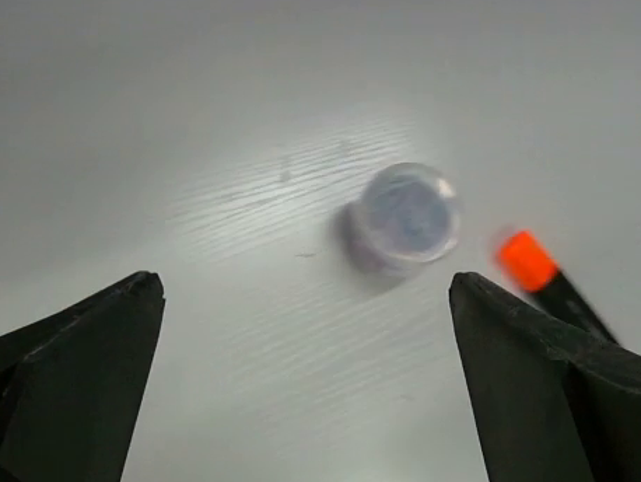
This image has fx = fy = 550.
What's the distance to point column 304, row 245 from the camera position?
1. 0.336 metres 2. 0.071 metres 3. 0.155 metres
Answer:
1.
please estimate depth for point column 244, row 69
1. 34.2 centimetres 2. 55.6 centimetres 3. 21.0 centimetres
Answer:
1.
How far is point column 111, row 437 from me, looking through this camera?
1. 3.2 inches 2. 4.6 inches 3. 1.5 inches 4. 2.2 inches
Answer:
2.
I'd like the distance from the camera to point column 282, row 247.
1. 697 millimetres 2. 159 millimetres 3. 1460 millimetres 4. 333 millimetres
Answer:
4.
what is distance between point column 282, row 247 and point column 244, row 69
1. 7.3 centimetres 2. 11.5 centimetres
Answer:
2.
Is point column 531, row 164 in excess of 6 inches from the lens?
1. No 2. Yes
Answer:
2.
